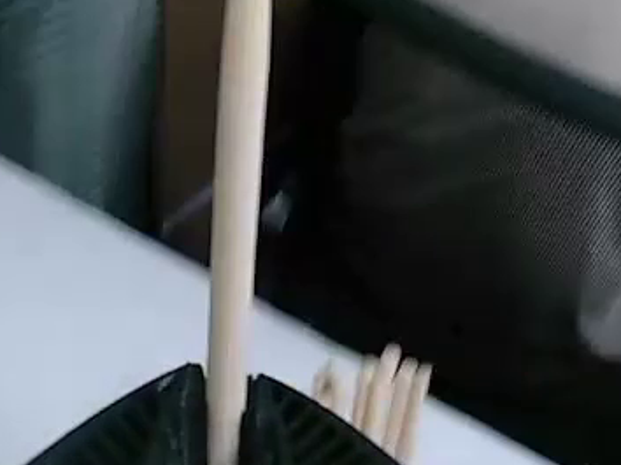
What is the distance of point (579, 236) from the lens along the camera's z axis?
66.1 centimetres

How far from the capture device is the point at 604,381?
29.12 inches

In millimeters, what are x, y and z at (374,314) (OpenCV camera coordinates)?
(67, 87, 832)

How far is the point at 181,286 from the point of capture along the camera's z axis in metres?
0.552

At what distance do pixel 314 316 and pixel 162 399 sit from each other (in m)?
0.715

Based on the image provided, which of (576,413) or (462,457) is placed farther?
(576,413)

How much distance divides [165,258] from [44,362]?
0.128 m

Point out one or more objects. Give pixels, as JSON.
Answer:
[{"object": "chopstick", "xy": [235, 100]}]

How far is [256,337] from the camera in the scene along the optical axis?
526 mm

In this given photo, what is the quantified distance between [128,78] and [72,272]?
65.3cm

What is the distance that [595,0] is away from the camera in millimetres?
640

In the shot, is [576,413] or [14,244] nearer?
[14,244]

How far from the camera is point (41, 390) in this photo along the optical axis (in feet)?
1.495

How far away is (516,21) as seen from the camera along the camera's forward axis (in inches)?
26.17

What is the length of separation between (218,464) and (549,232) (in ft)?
1.900

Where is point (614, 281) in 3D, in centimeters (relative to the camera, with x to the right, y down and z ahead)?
(25.1, 4.1, 67.3)

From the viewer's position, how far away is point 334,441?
0.374 ft
